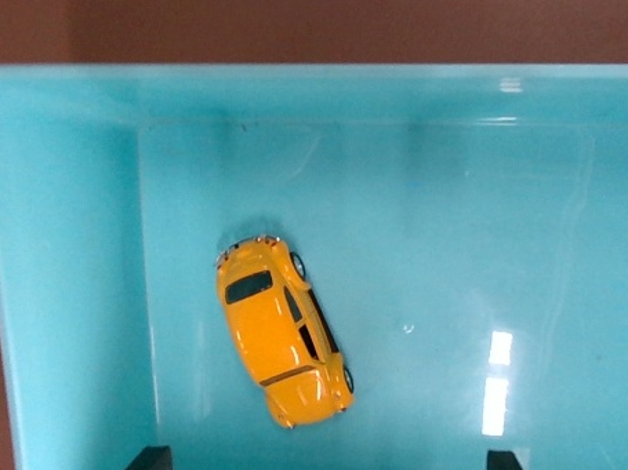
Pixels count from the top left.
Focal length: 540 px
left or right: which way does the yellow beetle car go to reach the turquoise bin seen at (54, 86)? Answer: left
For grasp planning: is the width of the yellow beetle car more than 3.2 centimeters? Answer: yes
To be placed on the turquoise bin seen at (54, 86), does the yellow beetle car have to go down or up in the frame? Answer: up
